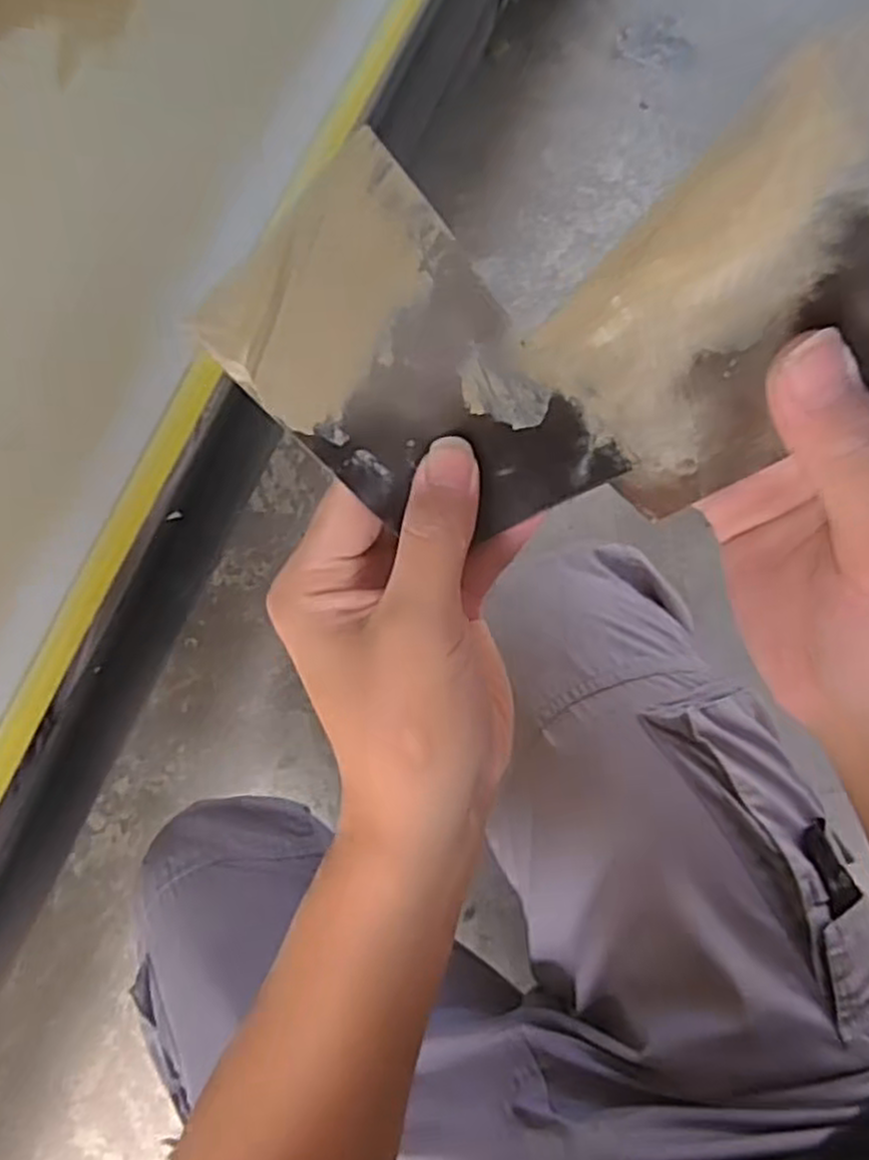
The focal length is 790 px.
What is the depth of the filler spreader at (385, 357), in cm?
24.1
